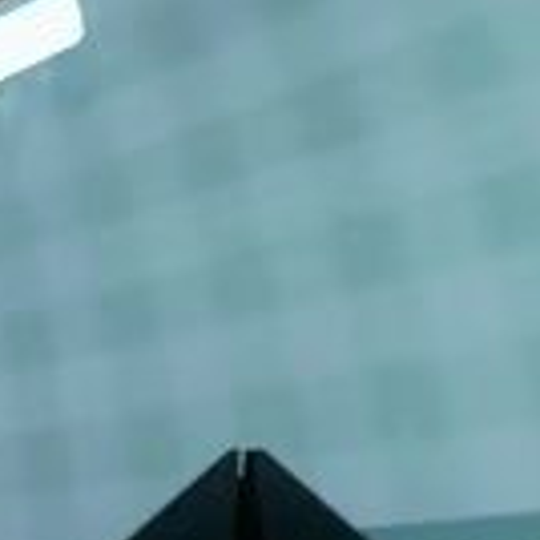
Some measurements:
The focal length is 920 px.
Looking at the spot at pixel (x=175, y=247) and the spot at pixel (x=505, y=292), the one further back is the spot at pixel (x=175, y=247).
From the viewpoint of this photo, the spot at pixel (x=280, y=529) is 15.0 centimetres away.
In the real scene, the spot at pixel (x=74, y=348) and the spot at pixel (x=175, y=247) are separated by 9.1 centimetres, point to point.
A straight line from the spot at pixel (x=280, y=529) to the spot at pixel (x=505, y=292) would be 33.1 centimetres long.
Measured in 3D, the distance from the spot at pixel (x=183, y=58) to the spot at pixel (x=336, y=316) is 18.1 centimetres.
